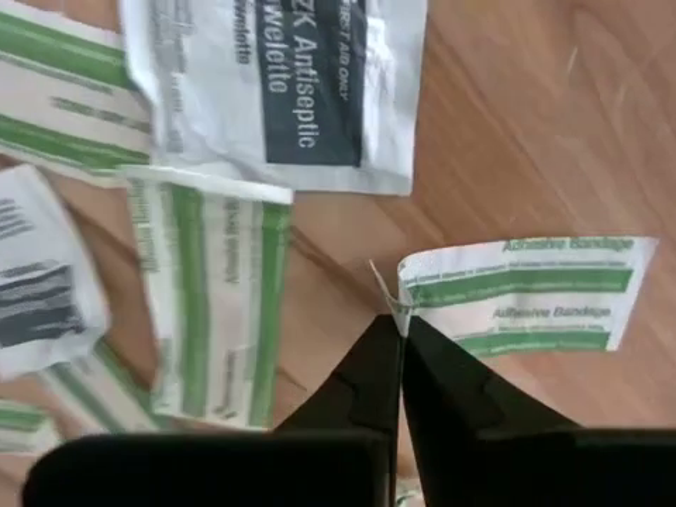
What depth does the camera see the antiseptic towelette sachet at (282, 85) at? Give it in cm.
Maybe 9.1 centimetres.
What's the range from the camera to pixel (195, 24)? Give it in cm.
About 8.7 centimetres from the camera.
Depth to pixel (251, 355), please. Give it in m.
Approximately 0.133 metres.
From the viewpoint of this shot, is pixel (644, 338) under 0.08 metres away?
nope
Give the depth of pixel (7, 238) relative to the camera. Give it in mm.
Estimated at 119 millimetres.
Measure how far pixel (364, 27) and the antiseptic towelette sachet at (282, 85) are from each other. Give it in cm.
approx 1.9 centimetres
